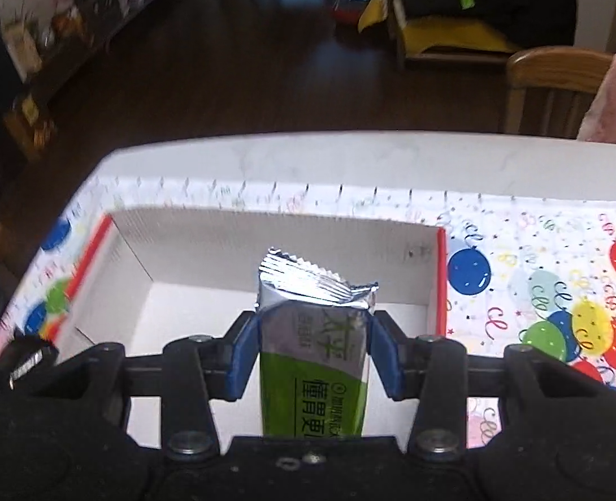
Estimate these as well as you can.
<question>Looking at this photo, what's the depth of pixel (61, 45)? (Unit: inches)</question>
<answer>Close to 83.4 inches.</answer>
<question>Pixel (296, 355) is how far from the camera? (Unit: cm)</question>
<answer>14.4 centimetres or so.</answer>
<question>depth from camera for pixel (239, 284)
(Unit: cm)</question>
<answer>The camera is 38.6 centimetres from pixel (239, 284).</answer>
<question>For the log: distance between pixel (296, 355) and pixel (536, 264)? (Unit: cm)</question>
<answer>Around 31.4 centimetres, point to point.</answer>
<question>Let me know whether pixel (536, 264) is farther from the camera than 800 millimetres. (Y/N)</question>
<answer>N</answer>
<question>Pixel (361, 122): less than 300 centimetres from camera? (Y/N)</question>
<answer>Y</answer>
